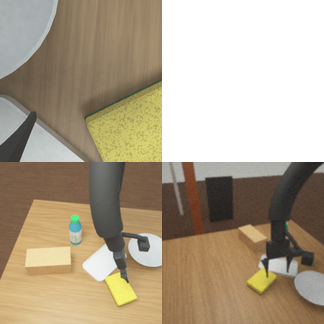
The range from the camera to the sponge at x=144, y=123 is 137 mm.
The z-distance from the camera to point x=71, y=35 is 153 mm.
Measured in 3D, the distance from the sponge at x=144, y=123 to point x=68, y=7 is 126 mm.
The range from the camera to point x=26, y=14 is 140 mm.
In this photo, of point x=66, y=62 and point x=31, y=35, the one closer to the camera is point x=31, y=35.
The range from the camera to point x=68, y=7 is 151 mm.
From the viewpoint of this photo, point x=35, y=143 is 151 mm away.
